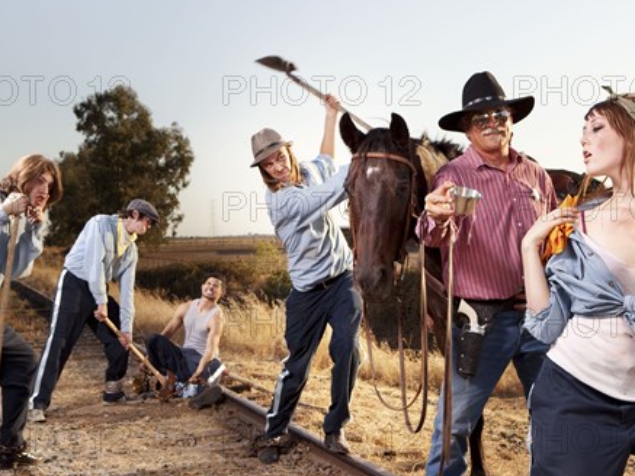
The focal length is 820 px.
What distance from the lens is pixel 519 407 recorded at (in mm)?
10593

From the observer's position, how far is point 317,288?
656 centimetres

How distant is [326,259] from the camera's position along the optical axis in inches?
254

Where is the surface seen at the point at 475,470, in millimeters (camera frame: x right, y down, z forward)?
(1023, 1508, 5262)

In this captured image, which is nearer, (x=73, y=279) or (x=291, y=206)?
(x=291, y=206)

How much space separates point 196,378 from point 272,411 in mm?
3068

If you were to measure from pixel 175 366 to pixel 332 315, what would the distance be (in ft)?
13.4

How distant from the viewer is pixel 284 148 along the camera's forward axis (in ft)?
20.3

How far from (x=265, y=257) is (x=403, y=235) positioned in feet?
63.6

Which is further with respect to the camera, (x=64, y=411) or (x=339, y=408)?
(x=64, y=411)

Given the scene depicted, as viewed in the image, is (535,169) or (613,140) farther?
(535,169)

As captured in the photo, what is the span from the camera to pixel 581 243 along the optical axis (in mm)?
2892

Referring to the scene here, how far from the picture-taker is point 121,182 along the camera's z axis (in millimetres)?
36833

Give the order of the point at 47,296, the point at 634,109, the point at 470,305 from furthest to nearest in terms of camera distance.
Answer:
the point at 47,296, the point at 470,305, the point at 634,109

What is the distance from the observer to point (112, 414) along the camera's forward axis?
923cm

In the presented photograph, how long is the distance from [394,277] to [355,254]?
0.26 meters

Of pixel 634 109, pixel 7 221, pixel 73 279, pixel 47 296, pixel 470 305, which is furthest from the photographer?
pixel 47 296

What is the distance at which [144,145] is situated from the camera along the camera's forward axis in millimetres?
37616

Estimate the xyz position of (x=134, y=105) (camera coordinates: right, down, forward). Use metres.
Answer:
(-8.37, -6.09, 38.39)

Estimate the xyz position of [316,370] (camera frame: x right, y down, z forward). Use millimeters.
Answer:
(-19, 1932, 11970)

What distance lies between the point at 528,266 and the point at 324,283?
365cm

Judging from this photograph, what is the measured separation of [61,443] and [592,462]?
6.20m

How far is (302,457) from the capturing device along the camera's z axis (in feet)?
22.1
